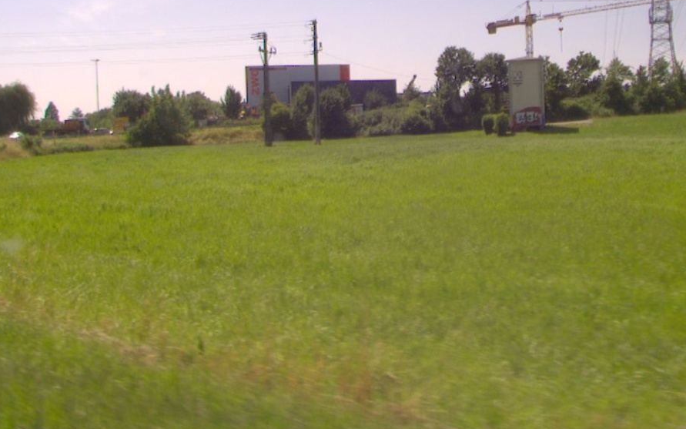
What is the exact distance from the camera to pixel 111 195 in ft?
92.3

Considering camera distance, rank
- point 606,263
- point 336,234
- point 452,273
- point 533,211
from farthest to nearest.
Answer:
point 533,211, point 336,234, point 606,263, point 452,273

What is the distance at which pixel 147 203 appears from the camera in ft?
79.8

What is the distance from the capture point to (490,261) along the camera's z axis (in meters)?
12.4

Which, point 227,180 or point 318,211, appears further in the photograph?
point 227,180

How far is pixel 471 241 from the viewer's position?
15249 mm

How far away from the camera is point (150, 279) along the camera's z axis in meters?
12.4

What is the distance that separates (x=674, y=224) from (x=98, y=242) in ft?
41.1

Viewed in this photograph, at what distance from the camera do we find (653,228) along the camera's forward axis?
15980mm

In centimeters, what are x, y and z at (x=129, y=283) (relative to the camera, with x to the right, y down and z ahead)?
(-331, 101, 1223)

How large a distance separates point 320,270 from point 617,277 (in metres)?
4.57

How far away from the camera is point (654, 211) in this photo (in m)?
18.1

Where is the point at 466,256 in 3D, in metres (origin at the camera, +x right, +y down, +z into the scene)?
(2.08, 0.67, 12.67)

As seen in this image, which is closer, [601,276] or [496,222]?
[601,276]

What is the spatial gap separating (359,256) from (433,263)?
1769 mm

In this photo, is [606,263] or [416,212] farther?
[416,212]

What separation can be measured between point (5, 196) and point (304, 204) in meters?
13.6

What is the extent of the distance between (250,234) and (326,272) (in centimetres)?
572

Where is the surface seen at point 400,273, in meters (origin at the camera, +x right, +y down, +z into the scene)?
(0.86, 0.82, 11.21)

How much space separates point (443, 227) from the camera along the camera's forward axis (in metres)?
16.7

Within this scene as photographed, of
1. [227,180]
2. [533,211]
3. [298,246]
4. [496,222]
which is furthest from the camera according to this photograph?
[227,180]

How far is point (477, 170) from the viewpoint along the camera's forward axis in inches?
1450

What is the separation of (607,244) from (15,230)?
46.6ft
